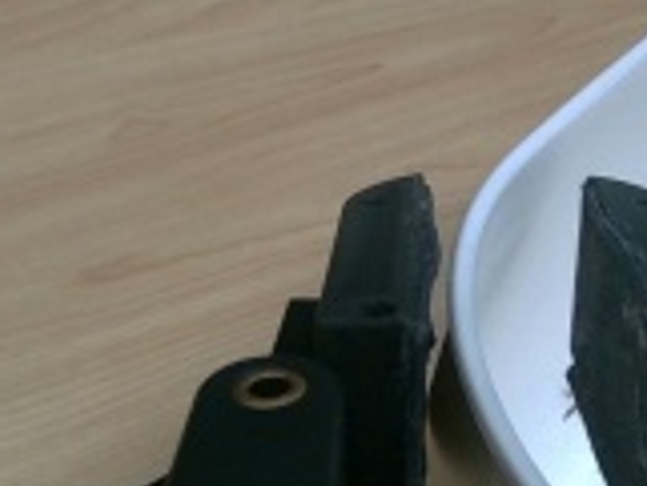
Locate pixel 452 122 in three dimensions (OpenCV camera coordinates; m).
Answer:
(0.050, -0.047, 0.334)

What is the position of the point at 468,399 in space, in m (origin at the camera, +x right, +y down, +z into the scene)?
(0.015, 0.016, 0.087)

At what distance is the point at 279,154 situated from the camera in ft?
1.02

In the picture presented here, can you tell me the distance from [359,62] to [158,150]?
9.5 centimetres

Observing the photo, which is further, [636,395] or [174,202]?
[174,202]

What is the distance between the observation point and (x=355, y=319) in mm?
77

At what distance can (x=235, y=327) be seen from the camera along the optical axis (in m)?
0.26

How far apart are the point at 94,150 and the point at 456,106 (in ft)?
0.45

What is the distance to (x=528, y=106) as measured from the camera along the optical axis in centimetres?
34.7

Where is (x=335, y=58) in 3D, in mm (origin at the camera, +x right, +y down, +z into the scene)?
(6, -75, 355)

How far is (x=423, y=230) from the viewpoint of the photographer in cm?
9.7

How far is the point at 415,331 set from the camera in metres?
0.08

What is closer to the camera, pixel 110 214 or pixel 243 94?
pixel 110 214

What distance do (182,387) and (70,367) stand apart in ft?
0.10

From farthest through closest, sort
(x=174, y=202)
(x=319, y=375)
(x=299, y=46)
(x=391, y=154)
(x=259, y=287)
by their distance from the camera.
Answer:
(x=299, y=46), (x=391, y=154), (x=174, y=202), (x=259, y=287), (x=319, y=375)

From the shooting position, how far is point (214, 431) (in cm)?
6.7

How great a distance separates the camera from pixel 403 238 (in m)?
0.09

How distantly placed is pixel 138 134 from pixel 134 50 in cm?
5.0

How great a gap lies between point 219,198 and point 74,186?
0.05m

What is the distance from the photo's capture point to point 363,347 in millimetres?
77

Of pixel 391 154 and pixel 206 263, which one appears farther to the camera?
pixel 391 154

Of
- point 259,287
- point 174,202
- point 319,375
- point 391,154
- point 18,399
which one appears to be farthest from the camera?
point 391,154

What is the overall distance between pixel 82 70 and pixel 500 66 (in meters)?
0.17
